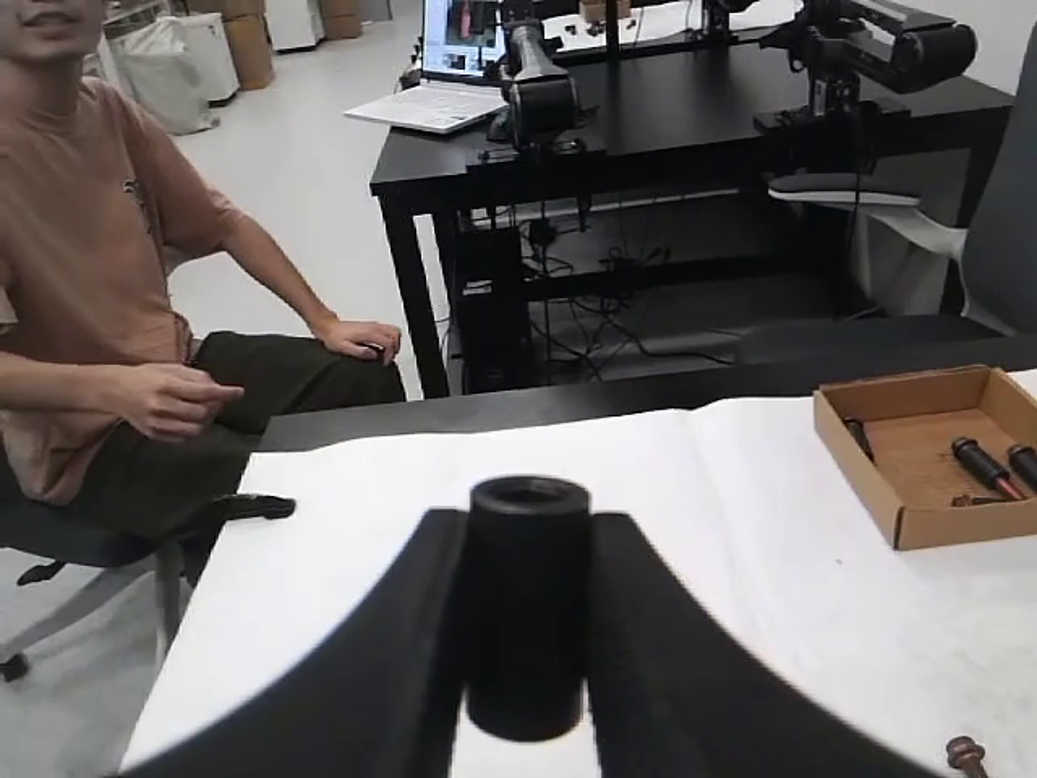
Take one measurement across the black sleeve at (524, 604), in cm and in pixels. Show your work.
Actual span ≈ 3.5 cm
Endpoints: (518, 741), (530, 477)
Span in pixels = √((530 - 518)² + (741 - 477)²) = 264 px
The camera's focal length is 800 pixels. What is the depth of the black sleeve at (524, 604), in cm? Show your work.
Distance from the camera = focal length × actual span / span in pixels = 800 × 3.5 / 264 = 10.6 cm
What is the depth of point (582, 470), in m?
0.686
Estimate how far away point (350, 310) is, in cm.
261.3
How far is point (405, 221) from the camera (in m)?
1.478
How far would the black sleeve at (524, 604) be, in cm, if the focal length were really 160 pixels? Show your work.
Distance from the camera = focal length × actual span / span in pixels = 160 × 3.5 / 264 = 2.1 cm
